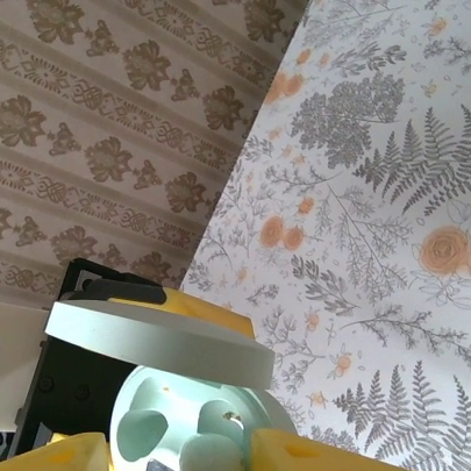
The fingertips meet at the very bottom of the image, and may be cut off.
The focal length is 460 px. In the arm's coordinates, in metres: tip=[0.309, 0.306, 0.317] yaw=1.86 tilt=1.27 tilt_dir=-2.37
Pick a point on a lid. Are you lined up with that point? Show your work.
Lid: at (176, 343)
Where the gripper would land, going straight down: (198, 454)
Gap right in the picture ≈ 0.011 m (measured parallel to the ground, though from here the point appears left of the landing spot)
Gap up in the picture ≈ 0.017 m
Picture right, in the arm's axes = (cos(yaw), sin(yaw)) = (cos(1.86), sin(1.86)) = (-0.285, 0.958)
Picture up, in the arm's axes = (-sin(yaw), cos(yaw)) = (-0.958, -0.285)
Move = gap right × picture right + gap up × picture up = 0.011 × (-0.285, 0.958) + 0.017 × (-0.958, -0.285) = (-0.019, 0.006) m
Target = tip + move = (0.309, 0.306) + (-0.019, 0.006) = (0.290, 0.312) m
Length of the move = √((-0.019)² + 0.006²) = 0.01992 m
Lined up (within 0.02 m)? 0.01992 < 0.02, so yes
